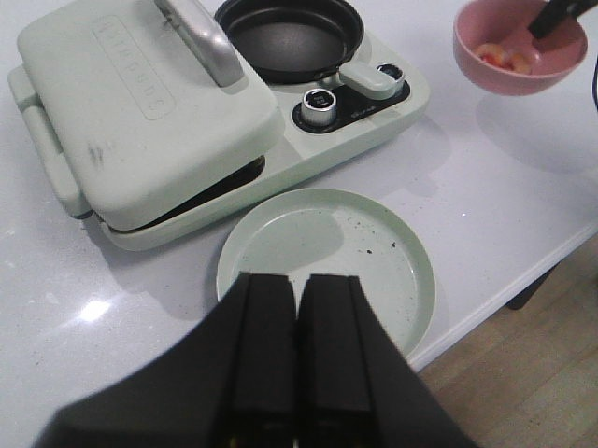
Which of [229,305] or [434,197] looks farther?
[434,197]

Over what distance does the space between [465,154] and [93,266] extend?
39.1 centimetres

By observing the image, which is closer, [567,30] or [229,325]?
[229,325]

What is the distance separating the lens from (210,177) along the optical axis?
0.356 meters

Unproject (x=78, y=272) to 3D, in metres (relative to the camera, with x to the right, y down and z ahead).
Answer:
(-0.193, 0.060, 0.402)

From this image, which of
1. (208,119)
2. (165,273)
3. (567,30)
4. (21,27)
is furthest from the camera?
(21,27)

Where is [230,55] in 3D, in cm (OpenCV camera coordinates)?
(-5.3, -11.3, 35.1)

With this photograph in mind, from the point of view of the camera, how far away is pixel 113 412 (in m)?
0.063

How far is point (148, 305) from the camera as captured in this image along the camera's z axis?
0.386 meters

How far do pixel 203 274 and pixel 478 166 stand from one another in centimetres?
30.9

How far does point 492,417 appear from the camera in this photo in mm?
1083

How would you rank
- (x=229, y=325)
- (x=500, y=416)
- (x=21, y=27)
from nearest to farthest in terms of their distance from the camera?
(x=229, y=325) → (x=21, y=27) → (x=500, y=416)

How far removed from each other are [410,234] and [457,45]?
20.1 centimetres

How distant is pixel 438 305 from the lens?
39.7 centimetres

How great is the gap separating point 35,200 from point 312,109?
0.280 m

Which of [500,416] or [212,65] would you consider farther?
[500,416]

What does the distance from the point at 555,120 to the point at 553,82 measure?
0.108 m

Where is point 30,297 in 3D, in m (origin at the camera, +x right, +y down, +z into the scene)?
(-0.225, 0.079, 0.386)

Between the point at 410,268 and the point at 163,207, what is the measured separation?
0.723 feet

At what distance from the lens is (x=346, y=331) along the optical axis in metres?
0.091

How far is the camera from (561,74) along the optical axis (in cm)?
43.4

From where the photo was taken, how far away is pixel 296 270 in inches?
16.02

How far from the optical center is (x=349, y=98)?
1.514 feet
